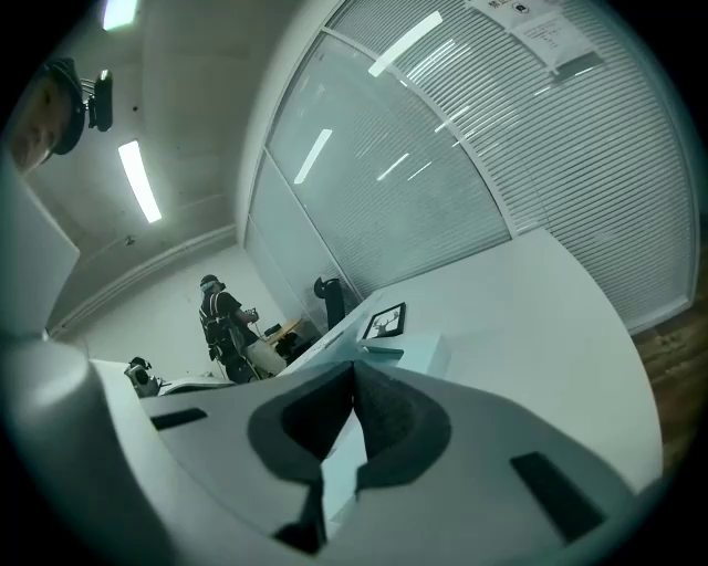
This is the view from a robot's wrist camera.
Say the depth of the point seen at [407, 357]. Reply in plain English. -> Judging by eye, the point seen at [407, 357] is 26.1 centimetres from the camera.
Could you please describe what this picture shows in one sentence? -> A fisheye view from a gripper shows a white table with a small framed picture on it, beside a glass partition with blinds, while a person wearing a cap and a harness stands in the background and part of another person's head appears at the left edge.
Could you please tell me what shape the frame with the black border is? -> The black-bordered frame is rectangular.
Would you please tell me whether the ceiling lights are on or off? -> The ceiling lights are on.
